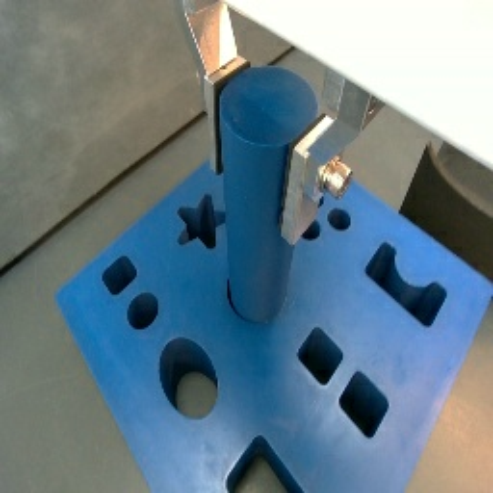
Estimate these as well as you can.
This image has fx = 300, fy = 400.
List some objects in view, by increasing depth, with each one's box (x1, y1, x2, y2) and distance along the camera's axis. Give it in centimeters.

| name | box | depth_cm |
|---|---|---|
| blue board with holes | [58, 166, 491, 493] | 20.3 |
| dark brown curved object | [401, 144, 493, 281] | 24.8 |

